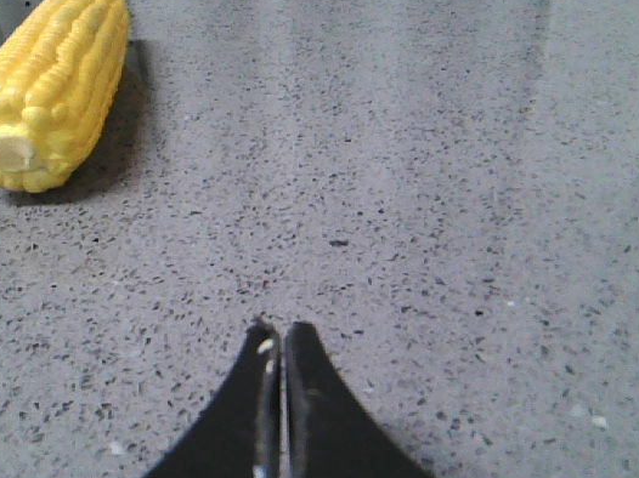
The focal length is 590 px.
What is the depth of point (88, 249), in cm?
20.7
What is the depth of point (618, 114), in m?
0.255
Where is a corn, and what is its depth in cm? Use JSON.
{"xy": [44, 85], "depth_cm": 21.0}
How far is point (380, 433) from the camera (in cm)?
7.8
